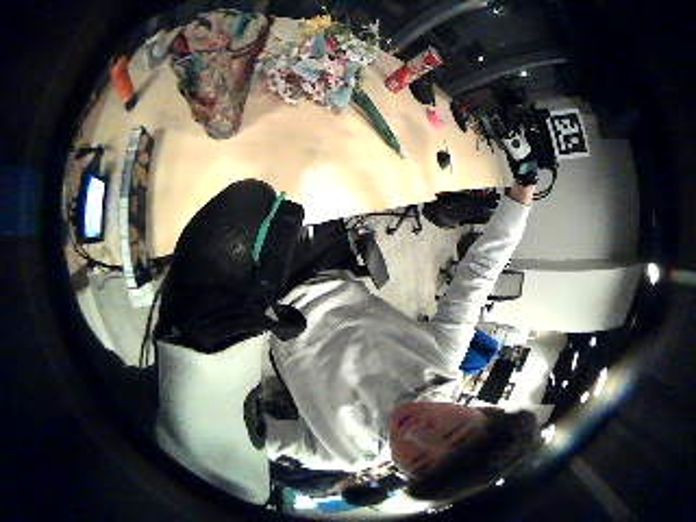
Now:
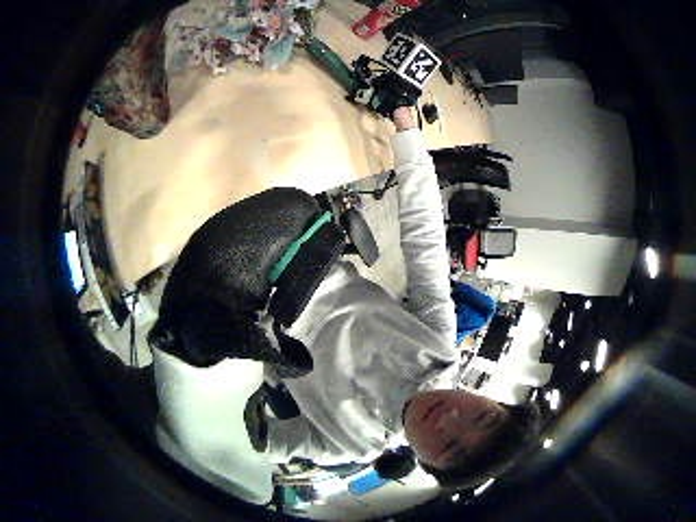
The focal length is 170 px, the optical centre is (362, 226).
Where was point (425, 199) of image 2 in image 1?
moved
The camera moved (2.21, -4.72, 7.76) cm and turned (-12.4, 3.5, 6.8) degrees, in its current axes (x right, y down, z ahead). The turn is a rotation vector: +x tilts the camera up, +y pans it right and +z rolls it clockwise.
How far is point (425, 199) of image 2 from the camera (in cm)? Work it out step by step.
Same point in image 1: it moved, so can't triangulate
Estimated depth ≈ 35.0 cm
